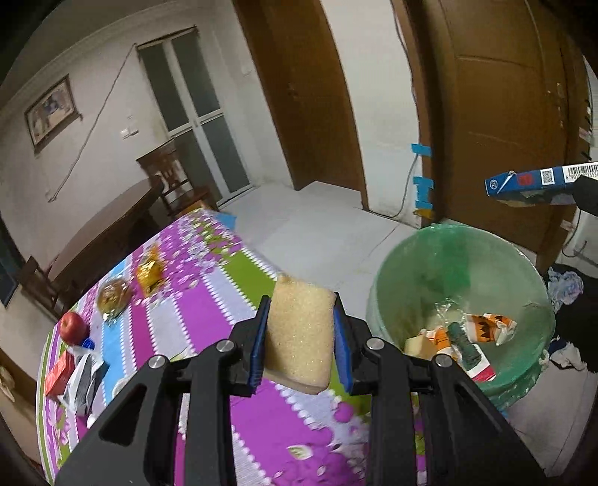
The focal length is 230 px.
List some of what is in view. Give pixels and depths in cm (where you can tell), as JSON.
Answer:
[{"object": "grey wrapper", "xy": [84, 381]}, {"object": "wrapped bun", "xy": [112, 297], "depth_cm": 33.1}, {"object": "floral tablecloth table", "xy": [209, 310], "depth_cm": 28.9}, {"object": "wooden door", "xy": [497, 112]}, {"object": "gold packet", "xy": [150, 273], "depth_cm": 36.5}, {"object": "green-lined trash bin", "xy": [396, 269], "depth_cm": 30.6}]

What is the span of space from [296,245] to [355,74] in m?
1.181

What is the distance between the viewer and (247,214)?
84.83 inches

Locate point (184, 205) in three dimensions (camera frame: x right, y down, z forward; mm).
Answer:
(-1020, -365, 1789)

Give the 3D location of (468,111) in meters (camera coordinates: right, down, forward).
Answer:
(0.910, -0.739, 0.830)

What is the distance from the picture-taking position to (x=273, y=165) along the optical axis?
93.26 inches

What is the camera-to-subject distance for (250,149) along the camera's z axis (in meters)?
2.407

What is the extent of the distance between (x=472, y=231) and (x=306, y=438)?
0.339m

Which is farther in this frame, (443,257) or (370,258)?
(370,258)

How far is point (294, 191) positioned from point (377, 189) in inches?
39.12

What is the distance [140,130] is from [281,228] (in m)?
1.708

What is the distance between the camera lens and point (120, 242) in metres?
1.024

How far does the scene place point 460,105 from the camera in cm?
84.6

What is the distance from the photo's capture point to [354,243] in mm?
1449

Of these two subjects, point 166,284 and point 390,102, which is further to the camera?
point 390,102

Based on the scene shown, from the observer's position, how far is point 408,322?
0.333m

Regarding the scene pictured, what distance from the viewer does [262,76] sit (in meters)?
1.553

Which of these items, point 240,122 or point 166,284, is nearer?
point 166,284
